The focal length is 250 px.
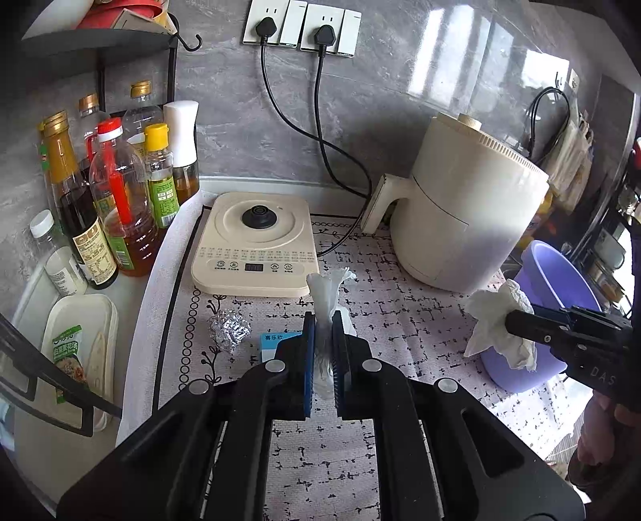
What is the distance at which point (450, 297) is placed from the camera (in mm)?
374

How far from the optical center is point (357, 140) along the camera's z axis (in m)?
0.413

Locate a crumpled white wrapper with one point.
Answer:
(327, 293)

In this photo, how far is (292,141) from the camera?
1.311 ft

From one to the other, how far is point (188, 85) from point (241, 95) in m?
0.098

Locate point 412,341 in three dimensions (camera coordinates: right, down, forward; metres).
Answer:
(0.123, 0.113, 0.299)

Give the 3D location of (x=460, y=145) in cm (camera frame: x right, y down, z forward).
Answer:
(17.8, -14.1, 25.4)

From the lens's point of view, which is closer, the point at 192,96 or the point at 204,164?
the point at 192,96

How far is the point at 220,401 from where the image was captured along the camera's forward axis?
2.51 inches

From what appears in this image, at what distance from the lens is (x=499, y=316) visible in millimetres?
142

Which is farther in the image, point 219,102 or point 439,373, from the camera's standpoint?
point 219,102

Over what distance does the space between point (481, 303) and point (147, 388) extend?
321 millimetres

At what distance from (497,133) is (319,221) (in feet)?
1.543

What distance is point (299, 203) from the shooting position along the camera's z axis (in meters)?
0.440

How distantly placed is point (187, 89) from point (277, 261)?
328 mm

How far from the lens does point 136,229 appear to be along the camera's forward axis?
0.817 ft

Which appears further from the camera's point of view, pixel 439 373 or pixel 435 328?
pixel 435 328

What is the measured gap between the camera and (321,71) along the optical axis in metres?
0.308

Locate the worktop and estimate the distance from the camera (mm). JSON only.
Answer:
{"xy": [401, 321], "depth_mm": 323}
